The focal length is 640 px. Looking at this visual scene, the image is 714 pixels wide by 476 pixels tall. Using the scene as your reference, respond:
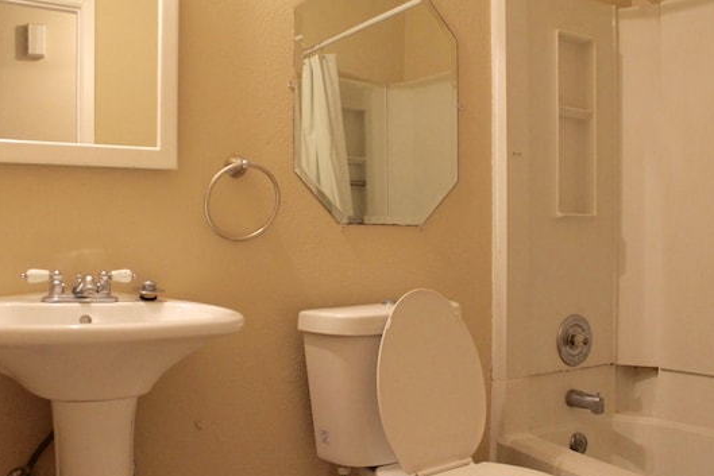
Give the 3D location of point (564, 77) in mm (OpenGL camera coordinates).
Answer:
(721, 556, -2243)

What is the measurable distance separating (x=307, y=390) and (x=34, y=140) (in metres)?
0.89

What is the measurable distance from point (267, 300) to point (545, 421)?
1.04 meters

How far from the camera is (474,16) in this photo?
207 centimetres

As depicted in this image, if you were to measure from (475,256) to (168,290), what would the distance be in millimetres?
971

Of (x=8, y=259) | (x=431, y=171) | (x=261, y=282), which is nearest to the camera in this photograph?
(x=8, y=259)

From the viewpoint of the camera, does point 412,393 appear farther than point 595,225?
No

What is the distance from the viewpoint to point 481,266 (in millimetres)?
2050

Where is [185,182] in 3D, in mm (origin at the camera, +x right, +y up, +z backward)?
(-416, 134, -1569)

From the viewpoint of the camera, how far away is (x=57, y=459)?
1.25m

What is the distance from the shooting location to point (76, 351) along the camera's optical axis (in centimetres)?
103

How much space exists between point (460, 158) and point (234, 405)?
1.01 m

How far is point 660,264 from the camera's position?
225 centimetres

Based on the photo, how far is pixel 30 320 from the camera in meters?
1.27

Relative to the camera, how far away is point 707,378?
2.12m

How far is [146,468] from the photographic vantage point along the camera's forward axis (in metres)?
1.51

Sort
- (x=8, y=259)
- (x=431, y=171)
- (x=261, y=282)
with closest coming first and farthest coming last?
(x=8, y=259), (x=261, y=282), (x=431, y=171)

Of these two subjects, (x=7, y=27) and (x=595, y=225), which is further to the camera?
(x=595, y=225)

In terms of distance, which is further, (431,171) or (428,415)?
(431,171)

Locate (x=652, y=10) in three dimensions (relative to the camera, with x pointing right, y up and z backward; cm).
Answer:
(105, 81, -230)

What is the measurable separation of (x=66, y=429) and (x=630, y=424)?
5.99 feet

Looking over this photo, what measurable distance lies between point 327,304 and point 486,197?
0.66m

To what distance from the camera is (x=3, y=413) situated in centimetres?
138
